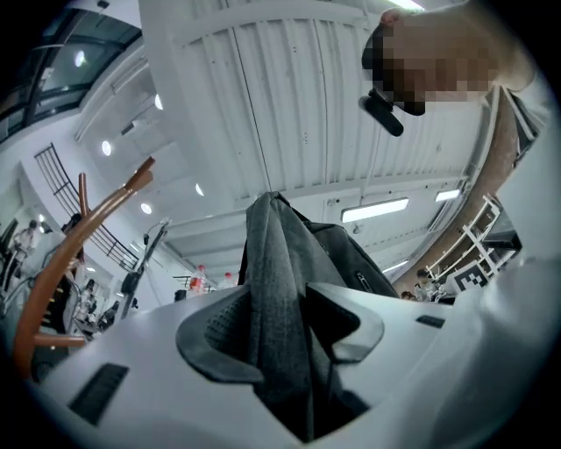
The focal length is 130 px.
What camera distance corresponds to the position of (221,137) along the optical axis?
111.5cm

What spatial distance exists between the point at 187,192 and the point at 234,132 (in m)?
0.96

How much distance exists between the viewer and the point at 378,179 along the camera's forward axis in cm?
163.9

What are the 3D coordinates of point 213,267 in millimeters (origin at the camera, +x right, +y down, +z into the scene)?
(-471, 316, 856)

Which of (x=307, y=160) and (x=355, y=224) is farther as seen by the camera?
(x=355, y=224)

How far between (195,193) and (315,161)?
152.3 centimetres

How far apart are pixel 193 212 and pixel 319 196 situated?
1.75 meters

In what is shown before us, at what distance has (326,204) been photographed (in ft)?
6.25

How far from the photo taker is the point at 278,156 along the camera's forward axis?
1.35 metres

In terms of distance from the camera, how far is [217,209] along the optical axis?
1.74 m

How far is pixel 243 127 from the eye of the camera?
1092mm

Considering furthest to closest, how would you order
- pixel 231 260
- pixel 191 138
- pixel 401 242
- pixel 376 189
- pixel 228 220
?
pixel 401 242 → pixel 376 189 → pixel 191 138 → pixel 231 260 → pixel 228 220

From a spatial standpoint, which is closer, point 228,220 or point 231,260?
point 228,220

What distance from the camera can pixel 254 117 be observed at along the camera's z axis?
1.04m

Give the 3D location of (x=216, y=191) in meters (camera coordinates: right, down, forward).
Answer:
(-0.788, -0.400, 1.545)

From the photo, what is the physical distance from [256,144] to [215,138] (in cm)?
42.2

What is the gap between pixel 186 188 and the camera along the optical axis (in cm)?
143.4

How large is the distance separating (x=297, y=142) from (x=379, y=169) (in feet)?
4.19

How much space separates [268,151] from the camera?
1.30 meters

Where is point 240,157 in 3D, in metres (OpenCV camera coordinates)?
(-0.420, -0.709, 1.303)

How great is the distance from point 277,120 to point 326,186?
964 mm

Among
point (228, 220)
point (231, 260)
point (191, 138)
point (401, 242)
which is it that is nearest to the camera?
point (228, 220)

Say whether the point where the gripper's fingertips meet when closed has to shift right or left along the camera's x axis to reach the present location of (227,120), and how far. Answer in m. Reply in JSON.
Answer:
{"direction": "left", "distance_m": 0.502}

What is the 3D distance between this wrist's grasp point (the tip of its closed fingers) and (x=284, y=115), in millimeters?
1446

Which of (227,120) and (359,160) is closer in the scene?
(227,120)

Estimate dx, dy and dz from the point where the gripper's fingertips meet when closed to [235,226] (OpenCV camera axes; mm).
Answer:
(-217, -38, 492)

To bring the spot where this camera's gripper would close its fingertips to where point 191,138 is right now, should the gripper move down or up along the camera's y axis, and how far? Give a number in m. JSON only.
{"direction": "up", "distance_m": 0.857}
